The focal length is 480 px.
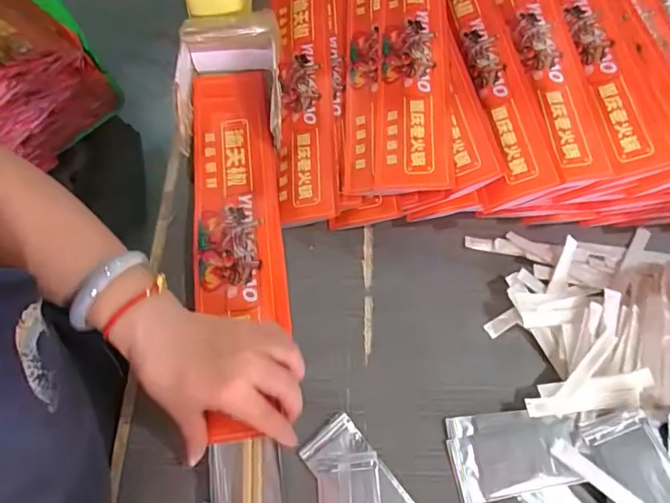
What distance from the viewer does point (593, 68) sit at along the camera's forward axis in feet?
1.434

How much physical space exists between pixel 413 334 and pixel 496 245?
4.79 inches

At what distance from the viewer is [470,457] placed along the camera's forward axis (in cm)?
40.4

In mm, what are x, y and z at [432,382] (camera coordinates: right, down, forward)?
(85, 111, 424)

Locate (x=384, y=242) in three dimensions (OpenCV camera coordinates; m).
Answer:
(0.049, -0.011, 0.470)

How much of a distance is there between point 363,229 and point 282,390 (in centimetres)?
17.0

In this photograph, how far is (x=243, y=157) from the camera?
19.00 inches

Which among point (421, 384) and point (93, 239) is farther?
point (421, 384)

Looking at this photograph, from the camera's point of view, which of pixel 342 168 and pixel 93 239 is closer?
pixel 93 239

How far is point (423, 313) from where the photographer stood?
0.444 meters

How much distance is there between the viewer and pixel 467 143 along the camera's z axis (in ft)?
1.445

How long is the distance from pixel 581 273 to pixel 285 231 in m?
0.283

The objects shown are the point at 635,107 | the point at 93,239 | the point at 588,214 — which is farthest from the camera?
the point at 588,214

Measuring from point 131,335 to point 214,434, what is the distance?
0.104 m

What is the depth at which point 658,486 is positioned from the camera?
374 mm

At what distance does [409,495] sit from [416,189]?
0.255 metres

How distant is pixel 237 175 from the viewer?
1.574ft

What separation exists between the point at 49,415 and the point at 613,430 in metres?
0.396

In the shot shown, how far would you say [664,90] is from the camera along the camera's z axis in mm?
415

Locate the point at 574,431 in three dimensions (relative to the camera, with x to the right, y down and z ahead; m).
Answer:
(0.194, 0.143, 0.400)

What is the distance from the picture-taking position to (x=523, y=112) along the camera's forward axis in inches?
17.19

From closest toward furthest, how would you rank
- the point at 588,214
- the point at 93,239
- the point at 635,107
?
the point at 93,239 < the point at 635,107 < the point at 588,214
